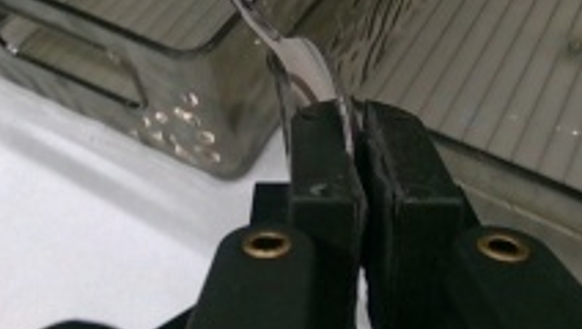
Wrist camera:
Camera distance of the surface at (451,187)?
7.7 centimetres
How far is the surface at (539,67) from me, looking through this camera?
26.1 centimetres
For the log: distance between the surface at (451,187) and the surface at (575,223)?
9.2 centimetres
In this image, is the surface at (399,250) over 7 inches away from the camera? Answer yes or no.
no
